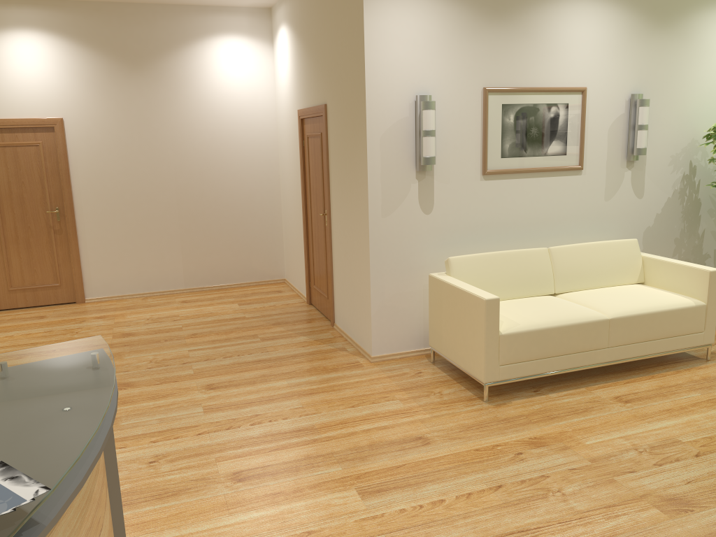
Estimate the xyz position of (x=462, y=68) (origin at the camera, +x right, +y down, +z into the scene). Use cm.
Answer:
(82, -158, 489)

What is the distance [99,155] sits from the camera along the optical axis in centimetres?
706

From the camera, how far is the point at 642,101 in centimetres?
536

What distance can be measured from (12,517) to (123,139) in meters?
6.59

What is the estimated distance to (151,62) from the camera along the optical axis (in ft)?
23.2

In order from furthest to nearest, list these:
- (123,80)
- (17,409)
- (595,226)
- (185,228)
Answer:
(185,228), (123,80), (595,226), (17,409)

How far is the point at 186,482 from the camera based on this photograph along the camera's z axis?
338 cm

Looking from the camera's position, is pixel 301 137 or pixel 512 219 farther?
pixel 301 137

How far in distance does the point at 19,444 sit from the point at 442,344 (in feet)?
12.0

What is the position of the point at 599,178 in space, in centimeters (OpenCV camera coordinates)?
(215, -80, 553)

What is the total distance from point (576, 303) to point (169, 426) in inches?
124

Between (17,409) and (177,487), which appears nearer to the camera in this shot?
(17,409)

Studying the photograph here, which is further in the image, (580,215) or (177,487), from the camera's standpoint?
(580,215)

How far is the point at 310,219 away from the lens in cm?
657

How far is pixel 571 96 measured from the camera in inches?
207

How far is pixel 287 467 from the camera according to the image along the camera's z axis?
3.51 m

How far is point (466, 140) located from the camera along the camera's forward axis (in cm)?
502

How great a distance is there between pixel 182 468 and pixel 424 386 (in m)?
1.85

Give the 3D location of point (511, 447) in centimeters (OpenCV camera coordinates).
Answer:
(91, 106, 366)

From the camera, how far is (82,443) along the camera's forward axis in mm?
1441

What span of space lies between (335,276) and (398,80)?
197 centimetres

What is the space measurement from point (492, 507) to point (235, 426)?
1746mm

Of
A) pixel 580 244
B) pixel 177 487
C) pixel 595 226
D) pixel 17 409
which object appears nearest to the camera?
pixel 17 409
